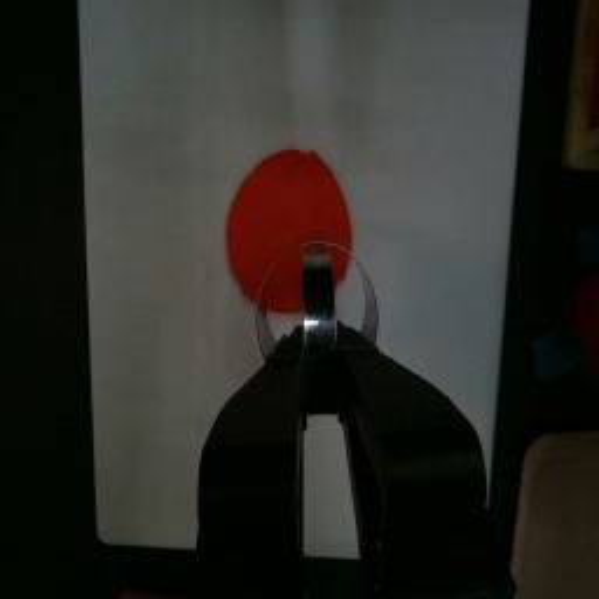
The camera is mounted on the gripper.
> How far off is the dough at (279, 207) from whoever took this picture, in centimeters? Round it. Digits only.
23
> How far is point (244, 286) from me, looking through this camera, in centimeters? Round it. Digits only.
24
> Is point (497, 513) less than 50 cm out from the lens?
Yes.
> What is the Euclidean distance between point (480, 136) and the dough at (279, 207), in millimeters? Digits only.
129
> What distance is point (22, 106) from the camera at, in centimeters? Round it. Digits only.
23
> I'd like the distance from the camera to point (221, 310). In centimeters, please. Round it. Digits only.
24
